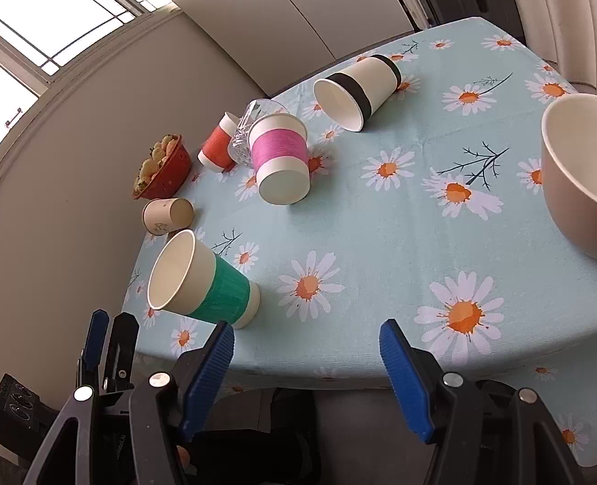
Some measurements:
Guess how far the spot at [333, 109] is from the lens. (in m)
0.310 metres.
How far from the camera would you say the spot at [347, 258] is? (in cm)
23.2 centimetres.
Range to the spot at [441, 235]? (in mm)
190 millimetres.
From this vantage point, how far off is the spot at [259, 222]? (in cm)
33.3 centimetres.
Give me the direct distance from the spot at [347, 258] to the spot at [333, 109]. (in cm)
19.1 centimetres.
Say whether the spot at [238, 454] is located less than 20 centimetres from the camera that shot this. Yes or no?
No.
